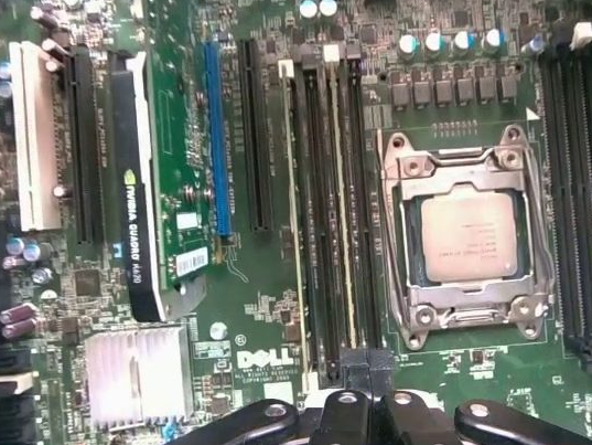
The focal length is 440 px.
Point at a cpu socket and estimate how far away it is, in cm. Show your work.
Position in the image: (469, 261)
Edges: (461, 149), (474, 326)
Apparent size = sqrt((474 - 461)^2 + (326 - 149)^2) = 177 px
Actual size ≈ 8.3 cm
Depth = focal length * actual size / apparent size = 440 * 8.3 / 177 = 20.6 cm
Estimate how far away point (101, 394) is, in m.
0.197
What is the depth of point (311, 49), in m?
0.210
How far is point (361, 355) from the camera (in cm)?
14.6
